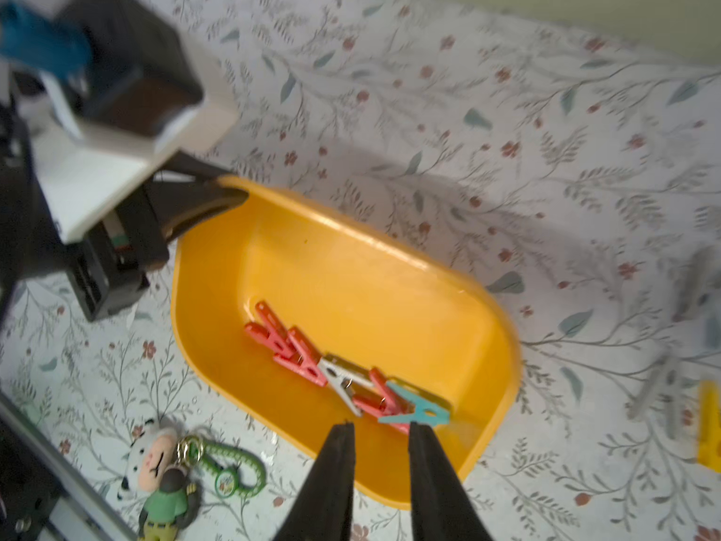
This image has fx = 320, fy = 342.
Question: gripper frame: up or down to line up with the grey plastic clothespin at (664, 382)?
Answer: Down.

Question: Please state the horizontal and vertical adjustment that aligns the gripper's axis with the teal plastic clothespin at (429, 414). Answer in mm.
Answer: Right: 39 millimetres and down: 132 millimetres.

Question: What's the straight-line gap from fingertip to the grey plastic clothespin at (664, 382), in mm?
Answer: Approximately 254 millimetres.

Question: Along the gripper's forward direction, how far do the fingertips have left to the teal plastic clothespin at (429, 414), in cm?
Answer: Approximately 12.0 centimetres.

